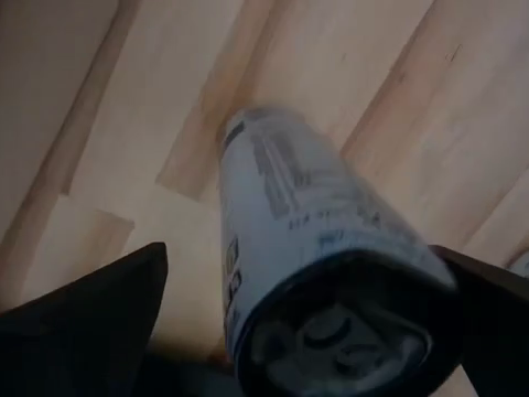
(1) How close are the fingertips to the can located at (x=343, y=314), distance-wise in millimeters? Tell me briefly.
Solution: About 32 millimetres.
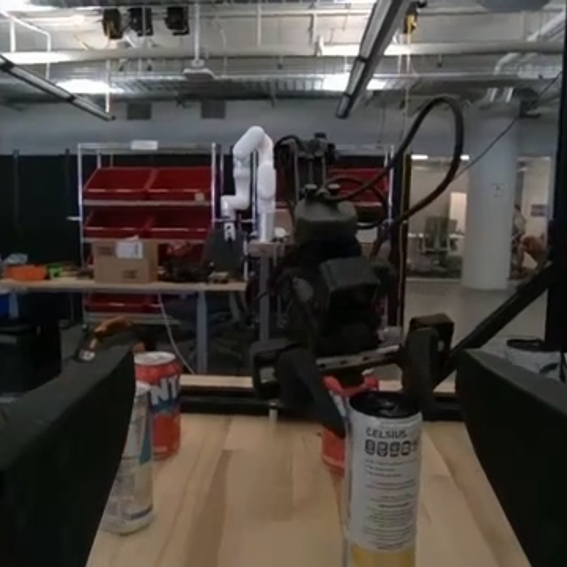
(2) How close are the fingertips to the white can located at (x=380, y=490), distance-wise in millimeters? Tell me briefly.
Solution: About 305 millimetres.
